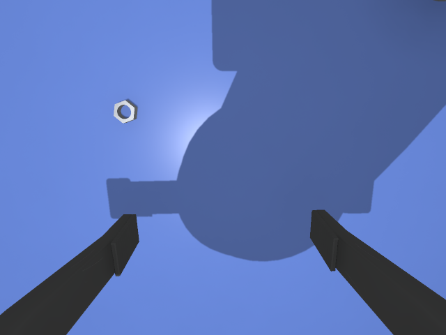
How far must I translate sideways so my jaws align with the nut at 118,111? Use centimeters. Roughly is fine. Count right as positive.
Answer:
-7
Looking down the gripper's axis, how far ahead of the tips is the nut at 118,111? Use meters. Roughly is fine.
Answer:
0.03
